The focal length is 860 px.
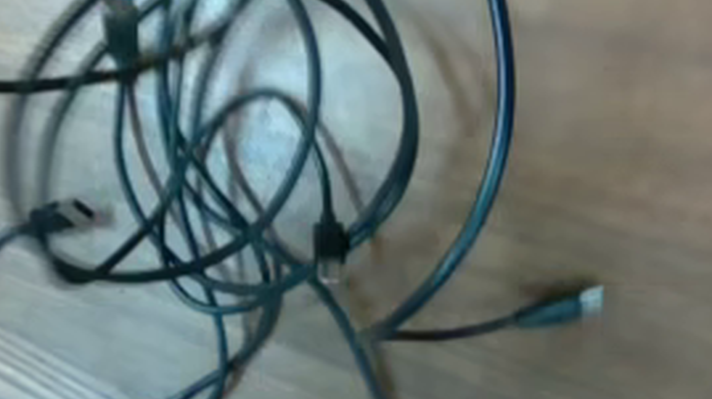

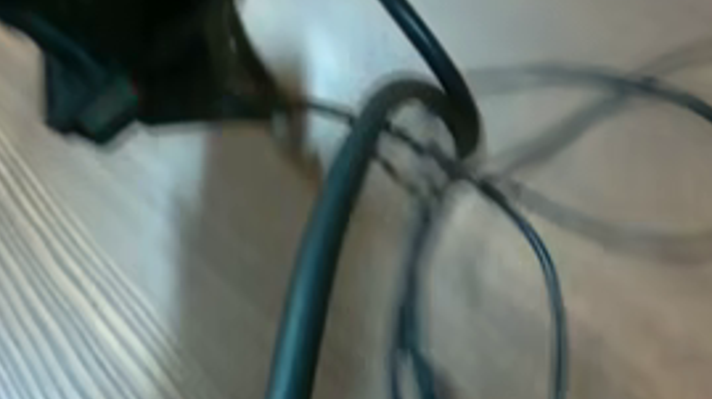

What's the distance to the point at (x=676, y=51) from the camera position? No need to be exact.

about 0.40 m

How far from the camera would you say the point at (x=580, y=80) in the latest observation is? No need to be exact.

about 0.41 m

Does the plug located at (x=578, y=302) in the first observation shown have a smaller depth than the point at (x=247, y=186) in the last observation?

yes

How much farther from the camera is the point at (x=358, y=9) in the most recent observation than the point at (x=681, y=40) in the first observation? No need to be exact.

0.17 m

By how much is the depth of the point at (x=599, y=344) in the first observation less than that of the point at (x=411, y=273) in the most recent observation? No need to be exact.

0.10 m

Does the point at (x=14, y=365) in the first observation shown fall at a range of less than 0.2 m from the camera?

no

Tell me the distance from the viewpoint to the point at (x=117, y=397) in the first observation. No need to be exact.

about 0.36 m

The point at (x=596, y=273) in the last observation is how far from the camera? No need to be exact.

about 0.37 m

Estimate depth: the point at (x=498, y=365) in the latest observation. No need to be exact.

about 0.37 m

